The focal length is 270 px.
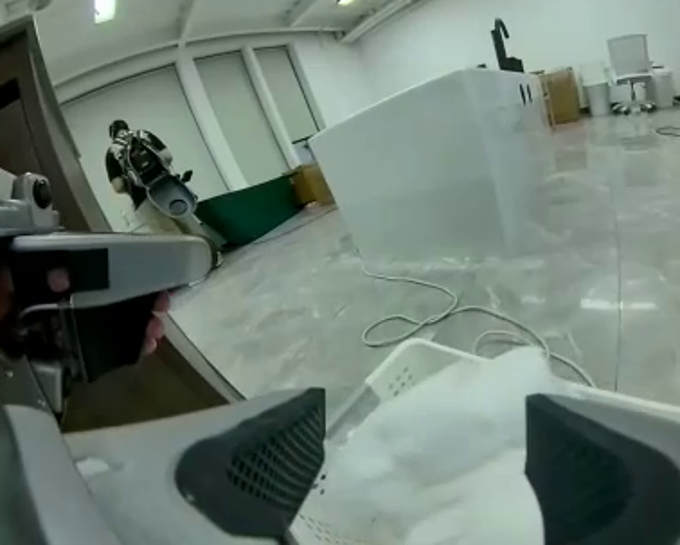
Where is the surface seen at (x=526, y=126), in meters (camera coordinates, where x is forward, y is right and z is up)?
(0.874, 0.750, 0.627)

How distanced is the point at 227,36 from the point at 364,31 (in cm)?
238.1

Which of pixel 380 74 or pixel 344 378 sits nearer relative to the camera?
pixel 344 378

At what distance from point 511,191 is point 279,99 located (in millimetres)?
4446

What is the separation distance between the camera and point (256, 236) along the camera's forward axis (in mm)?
3270

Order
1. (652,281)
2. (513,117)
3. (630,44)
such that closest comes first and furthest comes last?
(652,281) → (513,117) → (630,44)

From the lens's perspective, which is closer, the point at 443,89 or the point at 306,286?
the point at 443,89

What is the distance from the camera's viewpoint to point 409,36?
3718 millimetres

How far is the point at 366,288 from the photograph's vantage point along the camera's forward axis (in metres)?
1.007

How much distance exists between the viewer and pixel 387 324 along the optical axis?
757mm

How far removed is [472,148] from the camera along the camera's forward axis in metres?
0.619

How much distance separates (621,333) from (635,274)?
210 mm

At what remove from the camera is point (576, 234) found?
636 millimetres

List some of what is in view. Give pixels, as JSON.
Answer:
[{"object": "towel", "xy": [439, 500]}]

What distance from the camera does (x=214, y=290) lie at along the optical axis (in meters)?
2.108

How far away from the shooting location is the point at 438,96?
60.8cm

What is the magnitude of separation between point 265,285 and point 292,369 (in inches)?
35.71

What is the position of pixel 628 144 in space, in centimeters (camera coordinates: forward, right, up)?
(101.8, 181.3, 85.3)
